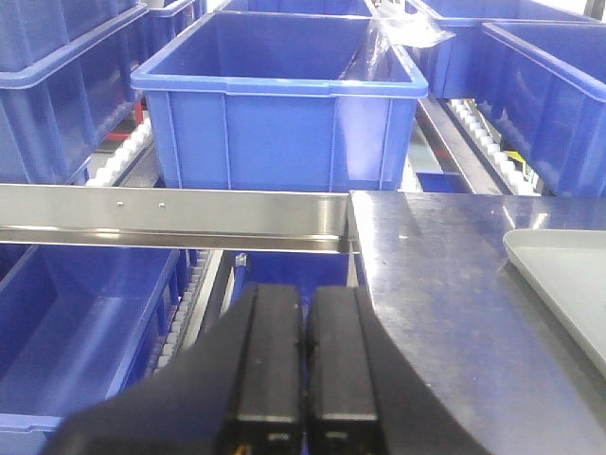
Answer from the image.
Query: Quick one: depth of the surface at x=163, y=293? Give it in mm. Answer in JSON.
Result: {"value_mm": 1139}
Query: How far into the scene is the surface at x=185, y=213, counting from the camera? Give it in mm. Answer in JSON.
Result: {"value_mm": 650}
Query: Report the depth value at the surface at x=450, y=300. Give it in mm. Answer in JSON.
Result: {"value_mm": 400}
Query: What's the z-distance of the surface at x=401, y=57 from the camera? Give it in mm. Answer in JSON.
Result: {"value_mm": 677}
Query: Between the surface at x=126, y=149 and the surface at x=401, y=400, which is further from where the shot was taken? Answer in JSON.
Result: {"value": "surface at x=126, y=149"}
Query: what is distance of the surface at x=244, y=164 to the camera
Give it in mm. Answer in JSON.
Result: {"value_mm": 615}
